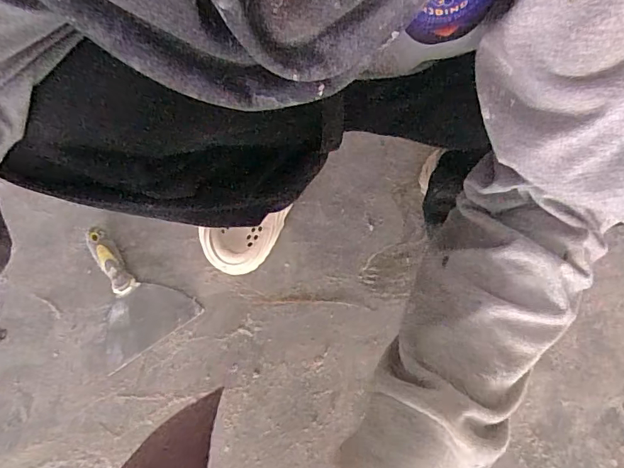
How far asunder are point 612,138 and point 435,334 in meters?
0.131

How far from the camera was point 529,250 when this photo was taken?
0.774 feet

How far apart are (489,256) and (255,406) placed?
432mm

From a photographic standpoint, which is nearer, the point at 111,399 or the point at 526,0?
the point at 526,0

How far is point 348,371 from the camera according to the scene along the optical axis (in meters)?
0.588

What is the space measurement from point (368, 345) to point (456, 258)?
1.194 feet

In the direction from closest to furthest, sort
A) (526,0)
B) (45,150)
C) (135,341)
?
1. (526,0)
2. (45,150)
3. (135,341)

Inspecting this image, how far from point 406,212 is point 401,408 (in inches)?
18.45

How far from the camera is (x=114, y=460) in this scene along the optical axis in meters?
0.573

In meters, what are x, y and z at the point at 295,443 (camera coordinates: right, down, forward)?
(-0.019, 0.262, 0.562)

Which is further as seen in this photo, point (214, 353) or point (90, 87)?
point (214, 353)

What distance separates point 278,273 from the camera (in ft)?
2.115

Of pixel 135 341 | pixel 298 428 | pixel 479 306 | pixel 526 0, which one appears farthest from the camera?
pixel 135 341

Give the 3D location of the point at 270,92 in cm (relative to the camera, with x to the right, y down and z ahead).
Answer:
(-2.5, -8.4, 26.8)

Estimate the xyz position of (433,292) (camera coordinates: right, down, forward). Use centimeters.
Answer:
(7.1, 3.4, 25.8)

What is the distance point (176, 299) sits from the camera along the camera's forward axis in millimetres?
642

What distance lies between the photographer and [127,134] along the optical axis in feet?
1.125

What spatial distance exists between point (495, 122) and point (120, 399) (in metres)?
0.578

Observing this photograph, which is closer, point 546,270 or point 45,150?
point 546,270

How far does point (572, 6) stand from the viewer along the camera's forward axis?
0.191 metres

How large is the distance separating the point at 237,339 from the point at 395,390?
0.431 metres

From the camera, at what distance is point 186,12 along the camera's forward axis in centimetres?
22.4

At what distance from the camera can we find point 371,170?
2.265 ft
